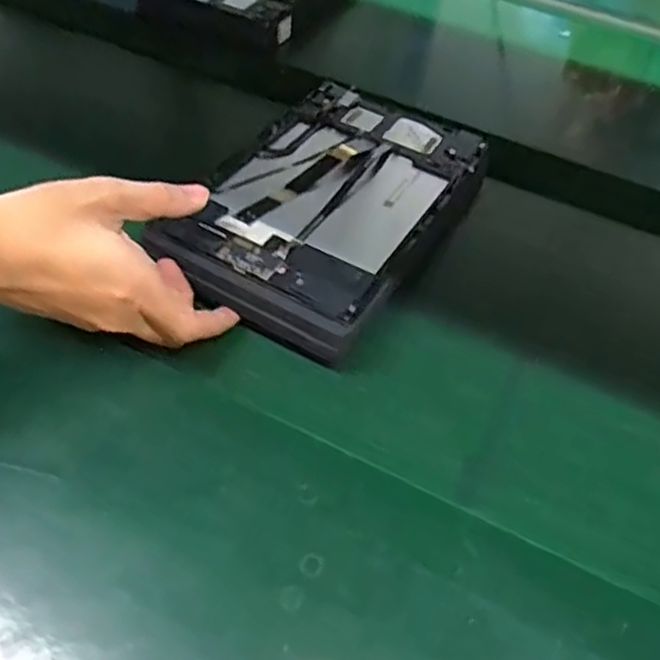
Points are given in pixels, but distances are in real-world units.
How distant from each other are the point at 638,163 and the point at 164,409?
0.999m

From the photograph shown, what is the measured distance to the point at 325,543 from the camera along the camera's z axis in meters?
0.332

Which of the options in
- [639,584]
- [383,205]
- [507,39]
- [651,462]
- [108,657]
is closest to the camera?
[108,657]

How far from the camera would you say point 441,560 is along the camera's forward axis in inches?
13.00

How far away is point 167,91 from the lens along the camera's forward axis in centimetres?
109.5

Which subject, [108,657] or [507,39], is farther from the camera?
[507,39]

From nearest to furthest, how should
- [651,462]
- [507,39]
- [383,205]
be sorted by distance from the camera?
[651,462] < [383,205] < [507,39]

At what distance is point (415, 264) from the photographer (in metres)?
0.464

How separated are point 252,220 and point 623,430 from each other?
0.267m

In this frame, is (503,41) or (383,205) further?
(503,41)

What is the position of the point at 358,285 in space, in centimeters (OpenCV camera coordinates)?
(1.7, -2.7, 40.6)

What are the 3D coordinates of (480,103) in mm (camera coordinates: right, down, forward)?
(244, -368, 1083)

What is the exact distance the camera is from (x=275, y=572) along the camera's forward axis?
322 millimetres

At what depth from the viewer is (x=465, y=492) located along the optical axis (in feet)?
1.170

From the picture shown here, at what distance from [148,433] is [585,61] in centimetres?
83.4

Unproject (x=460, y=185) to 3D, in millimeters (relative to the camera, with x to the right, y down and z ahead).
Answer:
(98, -108, 500)

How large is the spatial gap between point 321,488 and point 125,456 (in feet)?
0.349

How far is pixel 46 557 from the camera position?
31.8 centimetres

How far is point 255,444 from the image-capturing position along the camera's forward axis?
0.365 m

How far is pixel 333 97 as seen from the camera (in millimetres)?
554

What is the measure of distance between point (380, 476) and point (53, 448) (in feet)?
0.582

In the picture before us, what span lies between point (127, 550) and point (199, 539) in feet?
0.114
